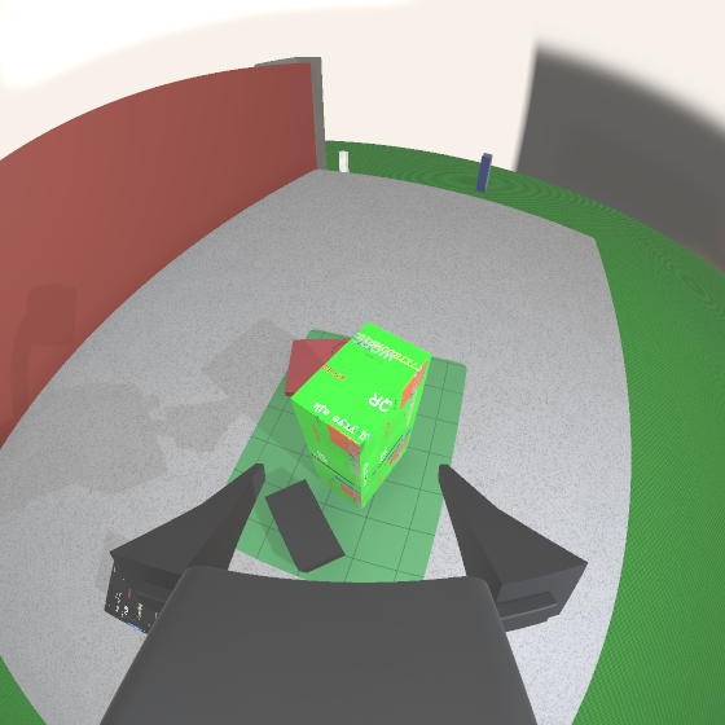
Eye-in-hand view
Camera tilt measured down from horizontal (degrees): 51
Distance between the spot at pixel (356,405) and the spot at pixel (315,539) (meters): 0.158
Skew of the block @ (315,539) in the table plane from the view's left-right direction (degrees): 61
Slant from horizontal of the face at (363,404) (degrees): 0
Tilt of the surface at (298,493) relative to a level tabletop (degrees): 0
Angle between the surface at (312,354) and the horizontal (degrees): 0
